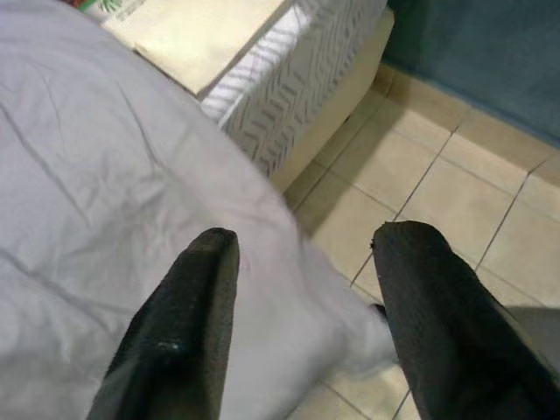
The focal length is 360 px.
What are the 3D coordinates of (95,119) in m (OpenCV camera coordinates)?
(-0.185, -0.088, 0.348)

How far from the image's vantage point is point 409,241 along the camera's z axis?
8.4 cm

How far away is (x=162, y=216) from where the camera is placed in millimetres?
346

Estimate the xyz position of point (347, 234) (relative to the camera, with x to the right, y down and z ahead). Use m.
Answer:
(0.145, 0.056, 0.803)

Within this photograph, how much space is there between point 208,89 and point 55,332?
27.7 centimetres

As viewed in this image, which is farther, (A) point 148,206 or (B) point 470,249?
(B) point 470,249

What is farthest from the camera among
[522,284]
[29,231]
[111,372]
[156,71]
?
[522,284]

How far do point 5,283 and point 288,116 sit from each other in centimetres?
35.4

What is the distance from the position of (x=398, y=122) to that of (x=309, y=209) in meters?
0.32

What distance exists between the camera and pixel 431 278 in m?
0.07

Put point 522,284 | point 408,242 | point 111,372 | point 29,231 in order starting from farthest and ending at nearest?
point 522,284
point 29,231
point 408,242
point 111,372

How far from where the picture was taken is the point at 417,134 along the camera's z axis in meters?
0.88

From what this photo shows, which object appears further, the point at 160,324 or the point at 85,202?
the point at 85,202

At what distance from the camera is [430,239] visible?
3.34 inches

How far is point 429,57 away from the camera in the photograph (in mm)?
789

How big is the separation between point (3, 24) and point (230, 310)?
0.46 metres

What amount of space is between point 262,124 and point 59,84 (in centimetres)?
21.7

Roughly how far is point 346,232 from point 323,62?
0.42 meters

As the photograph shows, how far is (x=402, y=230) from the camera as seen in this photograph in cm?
9.1

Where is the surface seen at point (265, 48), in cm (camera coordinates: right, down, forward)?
(-2.0, -17.8, 39.3)

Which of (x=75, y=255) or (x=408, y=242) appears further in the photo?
(x=75, y=255)

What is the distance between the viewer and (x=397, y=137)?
878 mm

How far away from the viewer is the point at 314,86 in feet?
1.62
